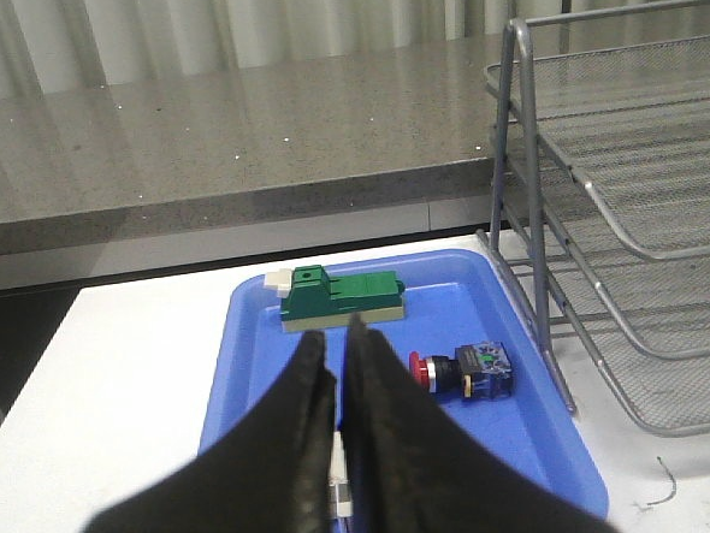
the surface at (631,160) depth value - 18.2 in.
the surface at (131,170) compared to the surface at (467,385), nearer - The surface at (467,385).
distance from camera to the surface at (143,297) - 26.3 in.
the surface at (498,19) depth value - 47.2 in.
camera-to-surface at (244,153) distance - 30.0 in.
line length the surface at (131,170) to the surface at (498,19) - 32.5 in.
